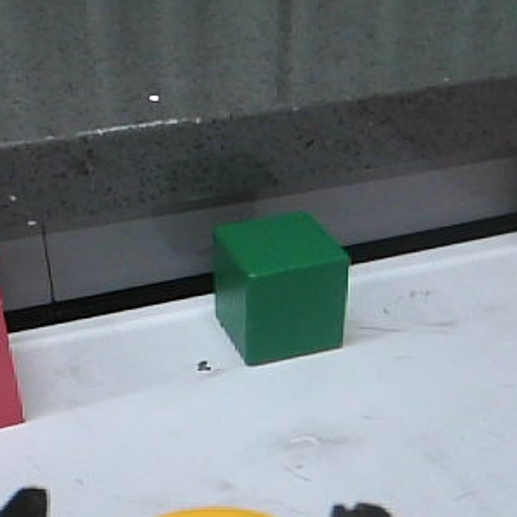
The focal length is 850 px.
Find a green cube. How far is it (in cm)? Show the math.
Position in the image: (282, 267)
Edges: (271, 218), (294, 355)
Size in the image = sqrt((294 - 271)**2 + (355 - 218)**2) = 139 px
Real size ~ 6.5 cm
Distance = focal length * real size / size in the image = 850 * 6.5 / 139 = 39.7 cm
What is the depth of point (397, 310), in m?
0.427
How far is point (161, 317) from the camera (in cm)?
42.5
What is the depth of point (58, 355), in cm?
40.1
